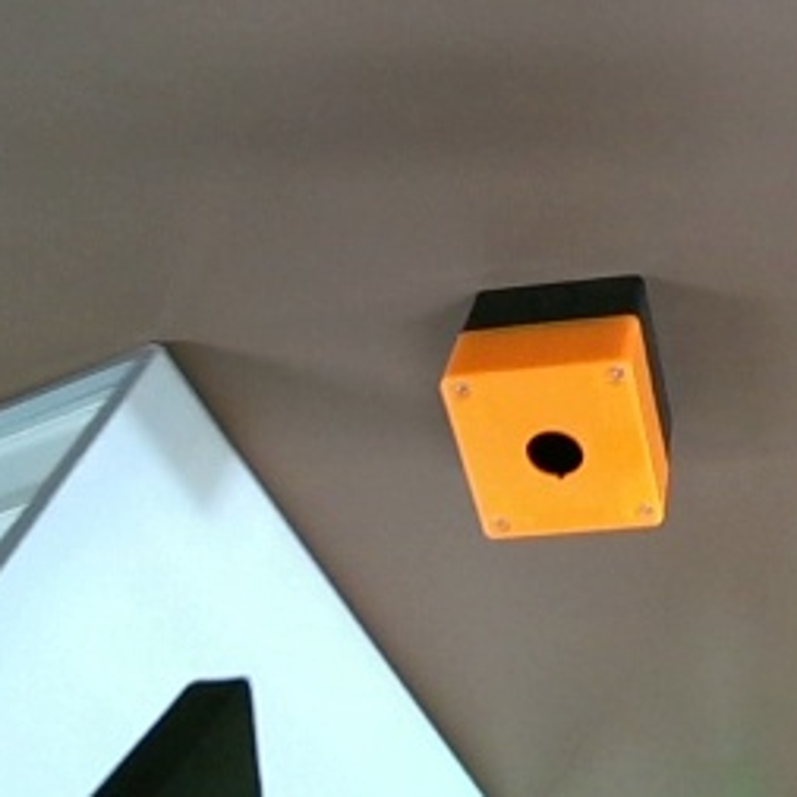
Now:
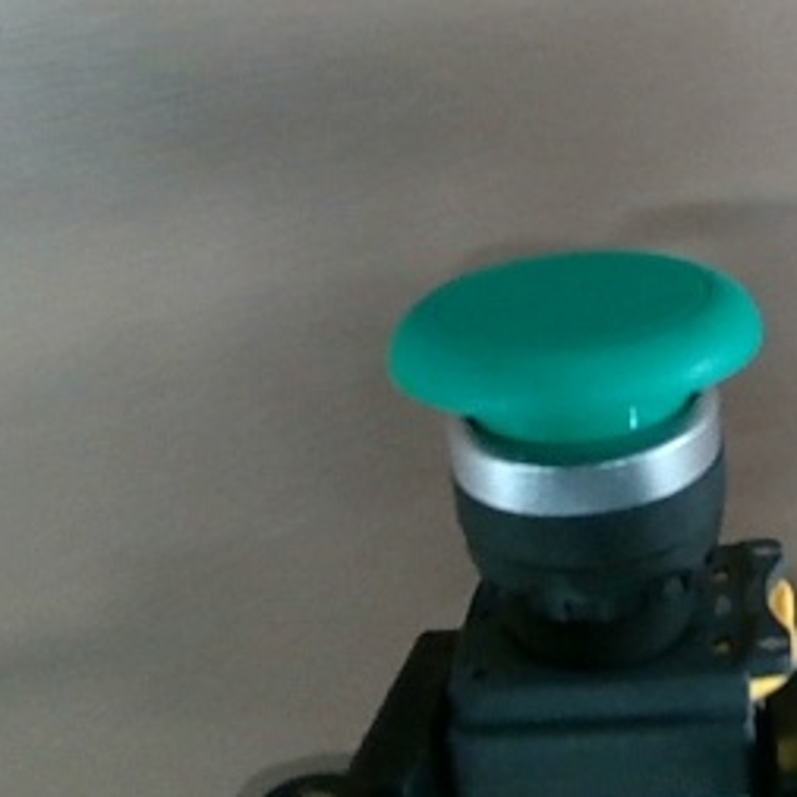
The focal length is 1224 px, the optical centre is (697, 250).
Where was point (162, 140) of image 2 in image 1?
out of view
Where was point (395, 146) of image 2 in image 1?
out of view
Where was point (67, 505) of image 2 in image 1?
out of view
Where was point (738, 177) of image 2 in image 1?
out of view
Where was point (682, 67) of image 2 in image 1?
out of view
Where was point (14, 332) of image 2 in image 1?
out of view
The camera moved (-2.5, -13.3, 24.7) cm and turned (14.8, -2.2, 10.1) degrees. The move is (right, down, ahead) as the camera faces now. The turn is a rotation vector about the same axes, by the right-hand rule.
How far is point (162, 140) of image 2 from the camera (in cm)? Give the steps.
Match in image 1: out of view, so can't triangulate
Depth by eye: about 16.1 cm
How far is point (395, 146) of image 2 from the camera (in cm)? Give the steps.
Match in image 1: out of view, so can't triangulate
Depth by eye: about 16.0 cm
